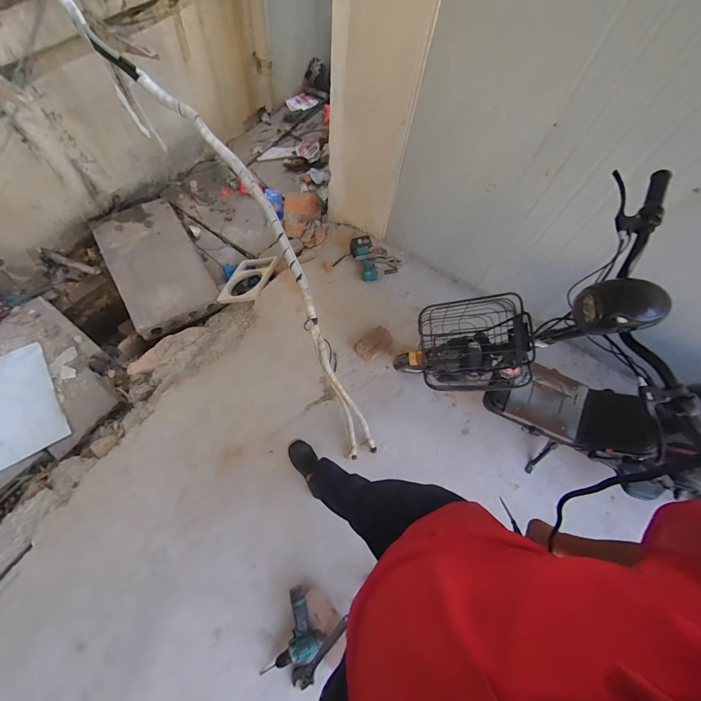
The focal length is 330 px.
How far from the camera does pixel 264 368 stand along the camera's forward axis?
1.666 m

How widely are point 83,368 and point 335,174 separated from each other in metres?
1.771

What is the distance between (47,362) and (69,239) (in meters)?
0.848

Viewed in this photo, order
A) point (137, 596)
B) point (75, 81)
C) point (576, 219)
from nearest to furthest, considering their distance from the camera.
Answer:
1. point (576, 219)
2. point (137, 596)
3. point (75, 81)

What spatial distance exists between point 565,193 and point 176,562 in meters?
2.027

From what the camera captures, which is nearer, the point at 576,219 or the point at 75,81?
the point at 576,219

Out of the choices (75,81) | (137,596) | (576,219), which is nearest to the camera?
(576,219)

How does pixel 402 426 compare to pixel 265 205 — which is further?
pixel 402 426

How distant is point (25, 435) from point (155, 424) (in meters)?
0.752

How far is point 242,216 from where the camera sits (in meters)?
2.410

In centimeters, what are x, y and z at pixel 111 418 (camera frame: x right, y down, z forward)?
(-128.2, 36.5, 179.2)

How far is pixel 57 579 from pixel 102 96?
92.33 inches

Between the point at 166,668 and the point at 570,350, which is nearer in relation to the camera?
the point at 166,668

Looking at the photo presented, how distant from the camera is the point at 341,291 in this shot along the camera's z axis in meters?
1.809

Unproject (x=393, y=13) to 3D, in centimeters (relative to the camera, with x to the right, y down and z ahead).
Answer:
(15.2, -119.9, 118.8)

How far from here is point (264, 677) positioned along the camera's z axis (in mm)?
1186

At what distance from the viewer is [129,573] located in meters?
1.311

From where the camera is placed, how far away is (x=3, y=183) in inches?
67.94

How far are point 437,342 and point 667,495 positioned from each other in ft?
3.672

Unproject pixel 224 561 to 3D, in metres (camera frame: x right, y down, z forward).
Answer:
(-0.504, 0.844, 1.336)

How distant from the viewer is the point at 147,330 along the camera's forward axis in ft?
6.276

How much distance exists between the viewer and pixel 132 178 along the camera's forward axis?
7.243 feet

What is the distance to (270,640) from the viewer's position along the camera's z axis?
122.5 centimetres
